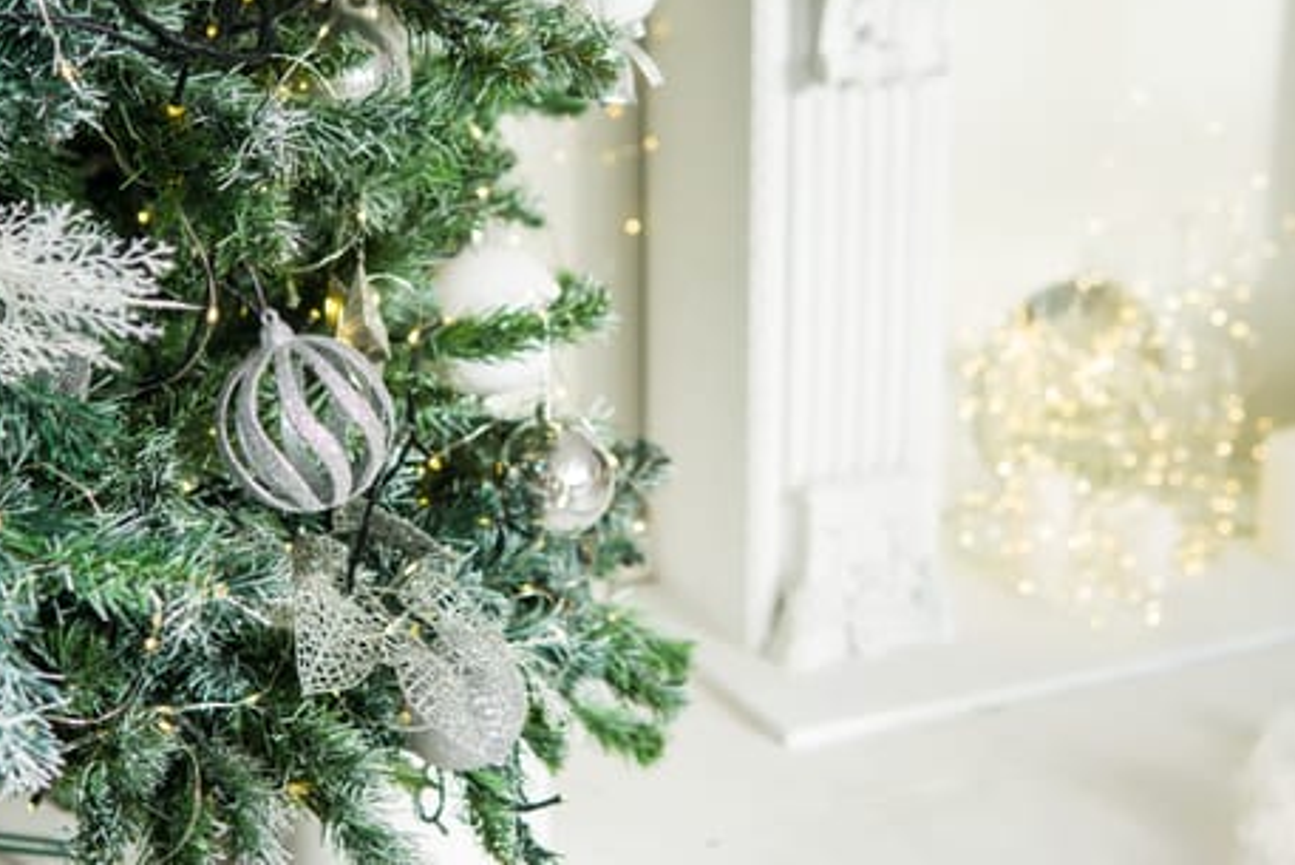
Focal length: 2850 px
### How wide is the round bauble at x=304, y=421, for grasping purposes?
~0.08 meters

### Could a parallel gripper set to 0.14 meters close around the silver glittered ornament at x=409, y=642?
Yes

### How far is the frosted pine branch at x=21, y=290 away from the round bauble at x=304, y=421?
~0.14 meters

